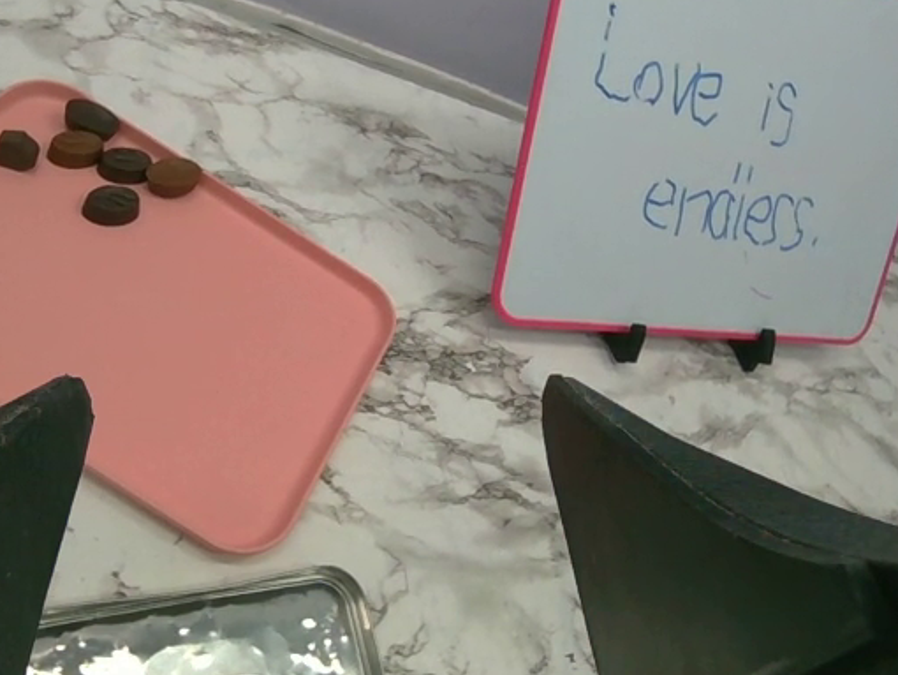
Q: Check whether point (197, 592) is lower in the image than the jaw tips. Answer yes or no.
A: yes
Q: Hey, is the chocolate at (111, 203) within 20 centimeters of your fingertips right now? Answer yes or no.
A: no
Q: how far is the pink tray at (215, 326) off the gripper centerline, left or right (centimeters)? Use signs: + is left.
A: 7.5
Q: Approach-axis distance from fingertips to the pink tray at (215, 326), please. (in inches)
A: 8.3
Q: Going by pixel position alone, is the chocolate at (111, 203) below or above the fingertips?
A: above
